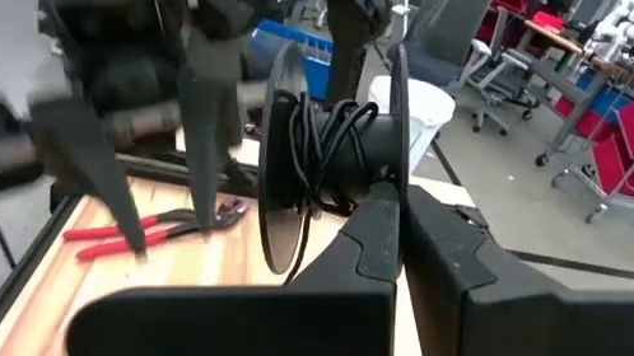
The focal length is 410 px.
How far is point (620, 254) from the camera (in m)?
2.69
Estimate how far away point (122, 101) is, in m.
0.22
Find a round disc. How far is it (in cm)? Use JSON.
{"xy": [278, 191], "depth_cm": 11.7}
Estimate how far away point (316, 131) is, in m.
0.13
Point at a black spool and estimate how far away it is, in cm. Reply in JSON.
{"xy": [372, 163], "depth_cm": 12.4}
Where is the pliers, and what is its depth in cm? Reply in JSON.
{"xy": [229, 214], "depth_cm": 65.0}
